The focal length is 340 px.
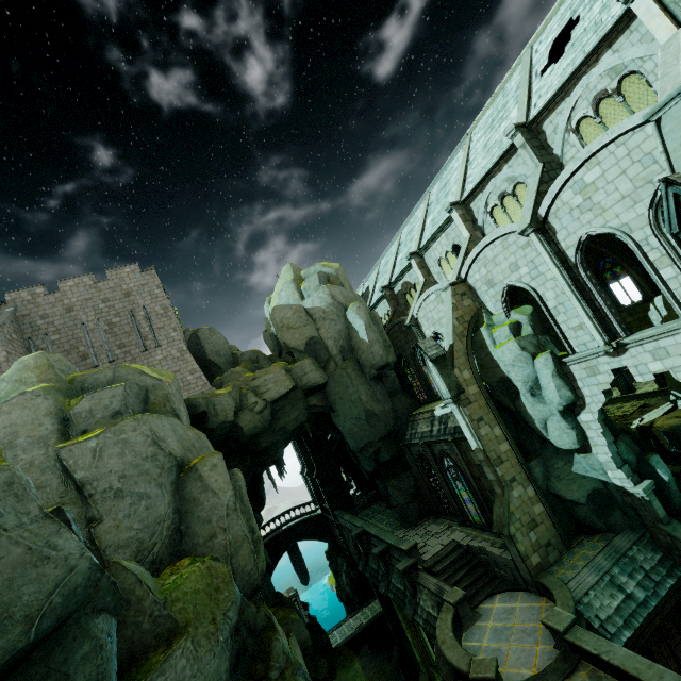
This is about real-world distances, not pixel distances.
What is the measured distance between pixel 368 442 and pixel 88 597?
20.9 metres

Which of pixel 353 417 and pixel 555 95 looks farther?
pixel 353 417

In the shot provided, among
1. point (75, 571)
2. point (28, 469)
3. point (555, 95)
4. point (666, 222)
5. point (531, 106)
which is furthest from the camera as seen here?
point (531, 106)

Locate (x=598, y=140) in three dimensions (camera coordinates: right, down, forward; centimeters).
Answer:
(954, -737, 1259)

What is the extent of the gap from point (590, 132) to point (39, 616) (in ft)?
105

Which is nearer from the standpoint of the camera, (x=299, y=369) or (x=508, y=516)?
(x=508, y=516)

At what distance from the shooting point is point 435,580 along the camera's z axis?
61.2 feet

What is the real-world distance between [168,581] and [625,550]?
19054 mm

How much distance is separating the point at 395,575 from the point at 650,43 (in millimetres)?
29826

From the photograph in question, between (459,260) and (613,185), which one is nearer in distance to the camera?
(613,185)

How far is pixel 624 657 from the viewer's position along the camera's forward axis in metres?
10.9

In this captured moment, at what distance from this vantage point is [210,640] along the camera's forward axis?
8.64 metres

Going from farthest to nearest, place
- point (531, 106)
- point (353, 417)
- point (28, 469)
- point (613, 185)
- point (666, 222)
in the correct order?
point (353, 417), point (531, 106), point (613, 185), point (28, 469), point (666, 222)

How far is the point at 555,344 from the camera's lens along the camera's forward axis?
17.4 m

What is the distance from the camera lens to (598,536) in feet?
55.1

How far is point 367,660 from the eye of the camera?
32.6 m

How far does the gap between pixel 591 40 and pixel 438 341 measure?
670 inches

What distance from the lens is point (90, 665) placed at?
6.45 m

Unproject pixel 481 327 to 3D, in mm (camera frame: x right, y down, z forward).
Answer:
(8139, -768, 19656)

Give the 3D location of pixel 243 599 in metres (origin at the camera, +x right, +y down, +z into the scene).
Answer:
(-3.12, 8.31, 10.92)

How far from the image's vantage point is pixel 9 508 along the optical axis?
6188mm

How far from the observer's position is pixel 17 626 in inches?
218

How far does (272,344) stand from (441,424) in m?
22.8
